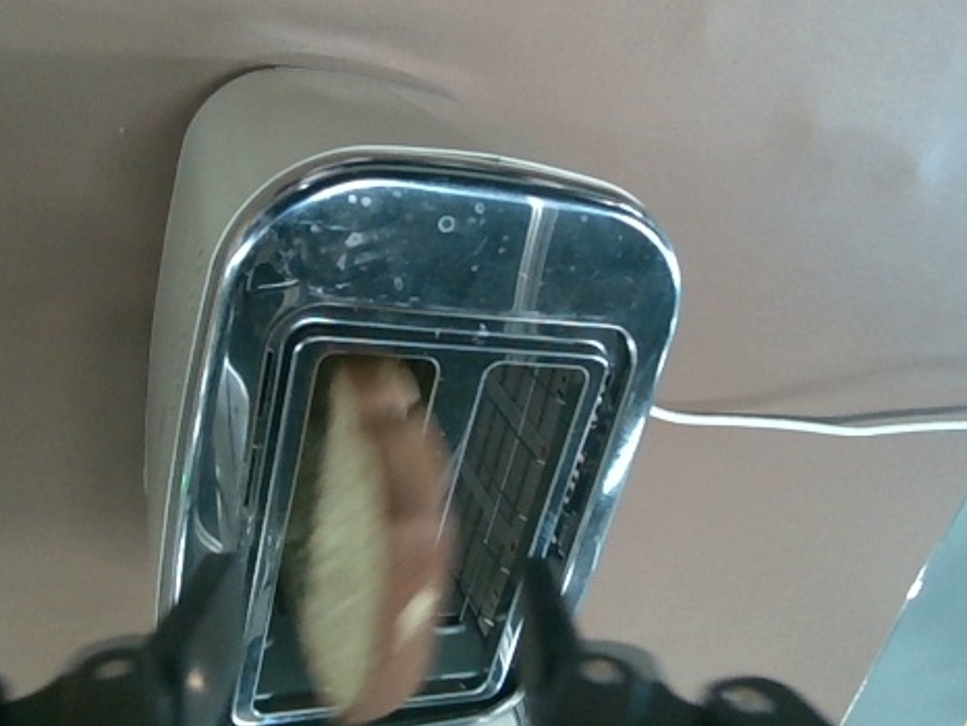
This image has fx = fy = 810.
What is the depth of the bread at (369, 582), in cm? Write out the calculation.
Physical size ≈ 10.8 cm
Edge pixels: (369, 357), (369, 720)
Apparent size = 720 − 357 = 363 px
Distance from the camera = focal length × physical size ÷ apparent size = 810 × 10.8 ÷ 363 = 24.1 cm
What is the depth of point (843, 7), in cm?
45.1
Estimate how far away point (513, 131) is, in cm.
41.5
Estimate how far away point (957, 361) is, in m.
0.613
